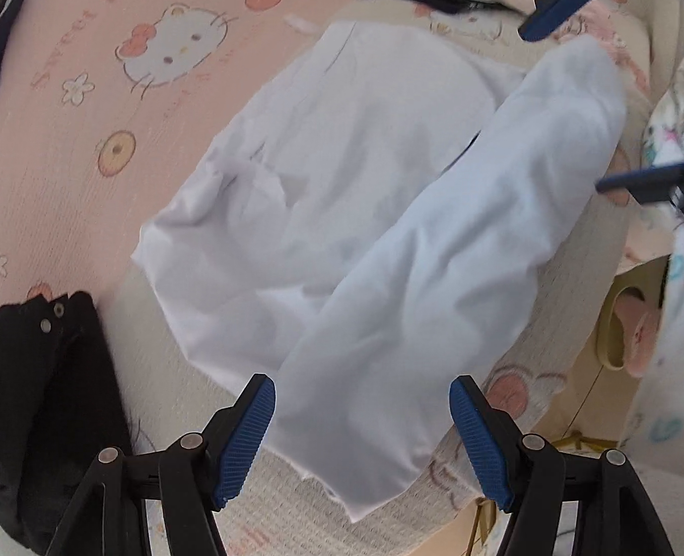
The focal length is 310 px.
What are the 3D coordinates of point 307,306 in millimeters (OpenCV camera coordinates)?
(-24, 20, 218)

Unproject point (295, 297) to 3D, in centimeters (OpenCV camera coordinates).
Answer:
(-3.4, 1.4, 22.3)

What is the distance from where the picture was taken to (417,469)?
144 mm

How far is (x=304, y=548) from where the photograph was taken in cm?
17.7

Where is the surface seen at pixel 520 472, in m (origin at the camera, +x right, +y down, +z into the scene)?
(0.043, 0.047, 0.056)

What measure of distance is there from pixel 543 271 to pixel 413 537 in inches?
8.16

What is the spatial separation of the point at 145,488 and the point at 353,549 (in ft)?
0.639

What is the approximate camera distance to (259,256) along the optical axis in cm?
24.8

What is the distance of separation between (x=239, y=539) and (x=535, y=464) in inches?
10.88

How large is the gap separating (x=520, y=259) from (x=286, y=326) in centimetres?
16.1

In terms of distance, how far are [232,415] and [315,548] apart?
0.640 feet

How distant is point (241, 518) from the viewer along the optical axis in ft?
0.656

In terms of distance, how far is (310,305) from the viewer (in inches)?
8.54

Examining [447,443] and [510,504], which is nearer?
[510,504]

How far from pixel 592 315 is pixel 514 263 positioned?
0.085 meters

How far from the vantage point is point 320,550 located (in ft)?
0.568

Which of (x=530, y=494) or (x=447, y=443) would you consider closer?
(x=530, y=494)

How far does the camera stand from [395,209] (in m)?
0.220

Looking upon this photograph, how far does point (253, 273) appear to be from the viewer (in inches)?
9.52

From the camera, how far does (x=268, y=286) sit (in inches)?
9.26
